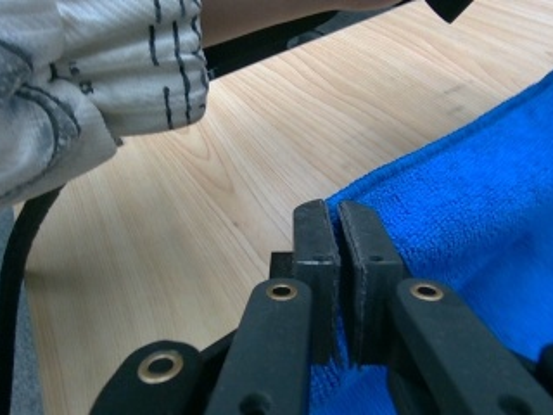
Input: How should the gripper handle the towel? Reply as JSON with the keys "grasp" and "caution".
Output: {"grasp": "pinch a fold or edge of the fabric between the two fingers", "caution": "lift slowly so the soft fabric does not slip or snag"}
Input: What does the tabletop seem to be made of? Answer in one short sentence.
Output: It seems to be made of light wood or a wood-look laminate.
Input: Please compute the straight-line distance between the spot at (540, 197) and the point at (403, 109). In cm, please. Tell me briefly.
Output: About 14.9 centimetres apart.
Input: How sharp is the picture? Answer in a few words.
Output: A bit soft and grainy.
